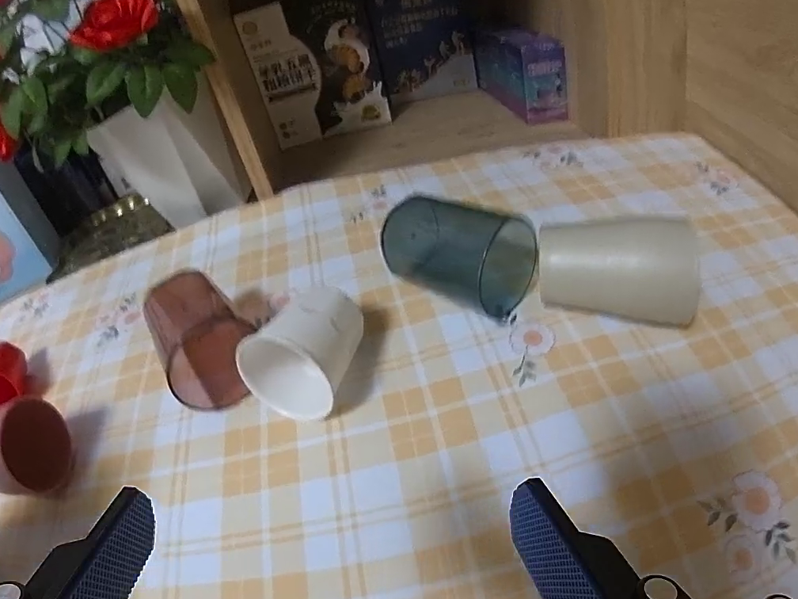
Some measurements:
Operator: Longest visible extent of the white cup seen at <302, 344>?
Robot: 8 cm.
Operator: What gripper opening do I need for the white cup seen at <302, 344>?
Robot: 6 cm.
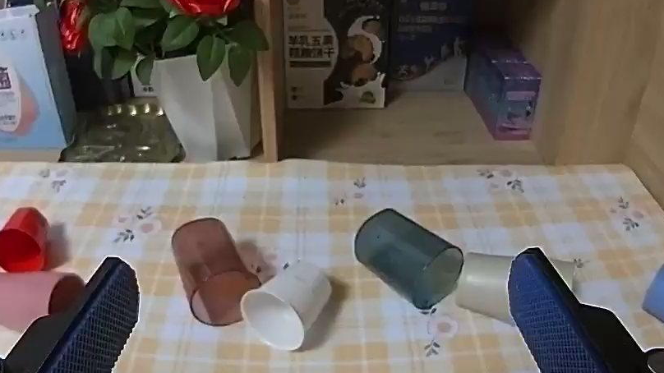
Operator: Longest visible extent of the teal cup seen at <420, 264>?
Robot: 11 cm.
Operator: What gripper opening do I need for the teal cup seen at <420, 264>?
Robot: 6 cm.
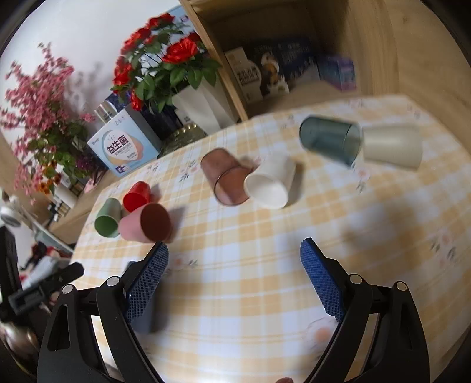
Operator: Longest visible extent of the brown cup seen at <224, 173>?
Robot: 10 cm.
Operator: What gripper opening do I need for the brown cup seen at <224, 173>?
Robot: 6 cm.
